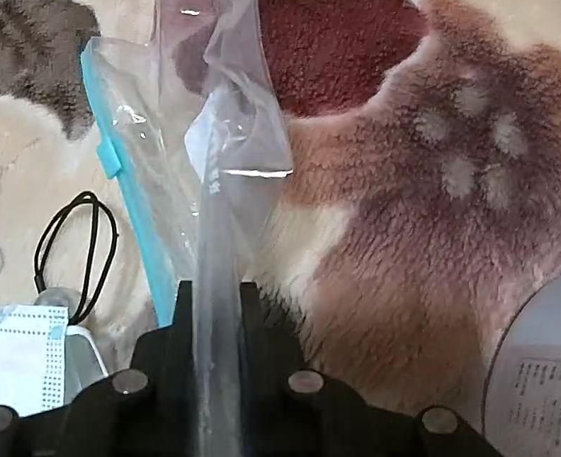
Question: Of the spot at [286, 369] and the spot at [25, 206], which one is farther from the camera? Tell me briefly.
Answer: The spot at [25, 206], I'd say.

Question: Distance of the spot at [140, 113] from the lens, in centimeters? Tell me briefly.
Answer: Roughly 13.9 centimeters from the viewpoint.

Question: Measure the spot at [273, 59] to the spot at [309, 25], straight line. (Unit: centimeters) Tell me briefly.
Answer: Roughly 3.2 centimeters in a straight line.

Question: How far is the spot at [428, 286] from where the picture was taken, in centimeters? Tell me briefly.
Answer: Depth: 15.4 centimeters.

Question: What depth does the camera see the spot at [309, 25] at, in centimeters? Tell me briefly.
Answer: Somewhere near 21.7 centimeters.

